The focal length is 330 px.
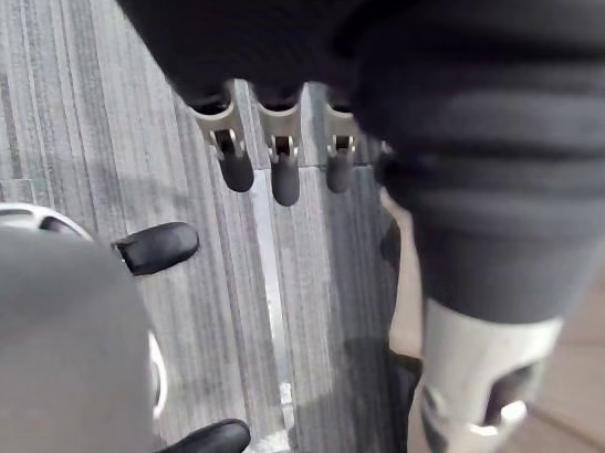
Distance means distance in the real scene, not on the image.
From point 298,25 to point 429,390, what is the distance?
0.286 feet

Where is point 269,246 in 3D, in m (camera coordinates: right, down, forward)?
(-0.060, 0.038, 0.614)

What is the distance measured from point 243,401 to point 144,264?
0.953 feet

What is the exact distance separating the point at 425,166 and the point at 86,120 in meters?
0.609

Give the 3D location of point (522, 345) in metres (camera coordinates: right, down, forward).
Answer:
(0.045, 0.024, 0.065)

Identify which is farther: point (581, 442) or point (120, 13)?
point (120, 13)

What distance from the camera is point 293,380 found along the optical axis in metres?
0.612

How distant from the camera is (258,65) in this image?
78 mm

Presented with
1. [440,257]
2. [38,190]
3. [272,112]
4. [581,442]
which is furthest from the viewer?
[38,190]

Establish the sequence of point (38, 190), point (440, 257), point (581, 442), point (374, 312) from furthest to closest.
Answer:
point (374, 312)
point (38, 190)
point (581, 442)
point (440, 257)

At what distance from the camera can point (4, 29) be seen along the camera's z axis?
51.1 centimetres

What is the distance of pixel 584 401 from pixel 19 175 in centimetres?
73.2

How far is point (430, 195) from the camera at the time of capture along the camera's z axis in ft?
0.195

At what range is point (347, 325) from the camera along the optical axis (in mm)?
651

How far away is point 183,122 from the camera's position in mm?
579

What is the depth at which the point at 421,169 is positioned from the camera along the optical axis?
60 mm

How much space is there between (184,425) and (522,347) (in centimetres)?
62.1

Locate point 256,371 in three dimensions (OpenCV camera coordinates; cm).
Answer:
(-8.2, 26.1, 59.3)

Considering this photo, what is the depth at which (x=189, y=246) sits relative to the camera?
0.569m

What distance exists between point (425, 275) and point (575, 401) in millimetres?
347

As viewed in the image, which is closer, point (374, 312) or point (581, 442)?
point (581, 442)

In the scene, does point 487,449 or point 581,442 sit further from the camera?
point 581,442

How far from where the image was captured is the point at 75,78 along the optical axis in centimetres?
53.5
